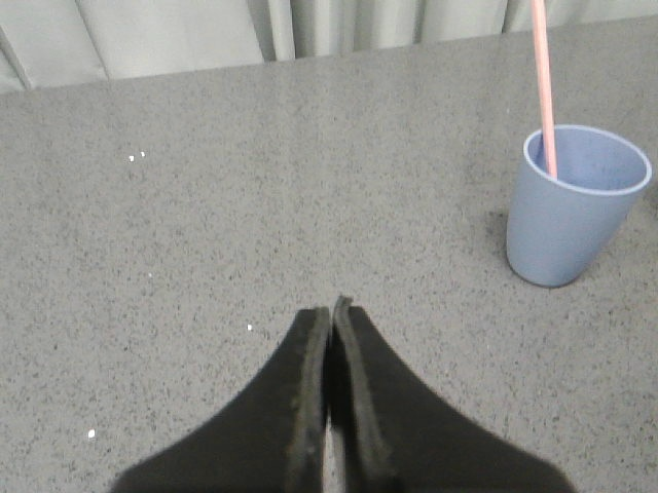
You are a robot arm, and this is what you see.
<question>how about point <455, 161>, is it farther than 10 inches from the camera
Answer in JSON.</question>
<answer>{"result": true}</answer>
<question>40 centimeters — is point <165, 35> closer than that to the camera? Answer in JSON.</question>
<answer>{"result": false}</answer>
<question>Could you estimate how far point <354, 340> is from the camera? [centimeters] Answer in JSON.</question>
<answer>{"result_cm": 9.6}</answer>
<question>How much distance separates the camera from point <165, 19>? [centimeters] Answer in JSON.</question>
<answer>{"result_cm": 59.8}</answer>
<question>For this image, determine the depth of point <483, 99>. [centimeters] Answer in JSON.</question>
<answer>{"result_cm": 59.4}</answer>
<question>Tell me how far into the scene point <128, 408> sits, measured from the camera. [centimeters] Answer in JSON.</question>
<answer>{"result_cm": 31.5}</answer>
